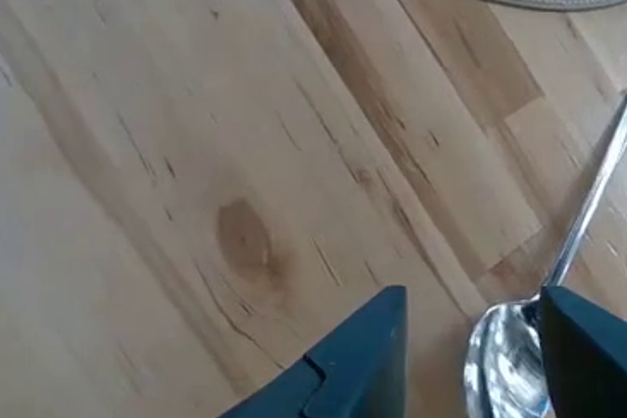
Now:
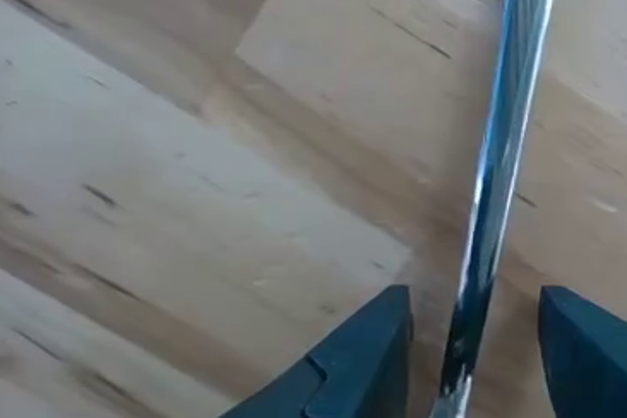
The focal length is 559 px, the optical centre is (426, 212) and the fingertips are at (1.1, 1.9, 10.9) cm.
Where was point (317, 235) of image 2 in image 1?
[511, 201]
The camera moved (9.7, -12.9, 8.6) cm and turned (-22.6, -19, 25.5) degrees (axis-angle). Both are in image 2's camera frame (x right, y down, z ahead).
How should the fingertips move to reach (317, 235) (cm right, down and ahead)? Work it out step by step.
Same point in image 1: (511, 201)
Lens distortion: small
Corrected for the turn = (511, 201) rotated by (22.6, 19, -25.5) degrees = (663, -138)
Disparity in y = -138 - 235 = -373 px
Pixels from centre = -138 - 212 = -350 px
Depth = (focal length * move down - pixels from centre * move ahead) / disparity = (559 * (-12.9) - (-350) * 8.6) / (-373) = (-7211.1 - (-3010)) / (-373) = -4201.1 / (-373) = 11.3 cm
Right of the camera = (x - centre x) * depth / focal length = (317 - 426) * 11.3 / 559 = -2.2 cm
Down from the camera = (y - centre y) * depth / focal length = (235 - 212) * 11.3 / 559 = 0.5 cm
Offset = (right, down, depth) - fingertips = (-2.2, 0.5, 11.3) - (1.1, 1.9, 10.9) = (-3.3, -1.4, 0.4) cm
Between the fingers? maybe
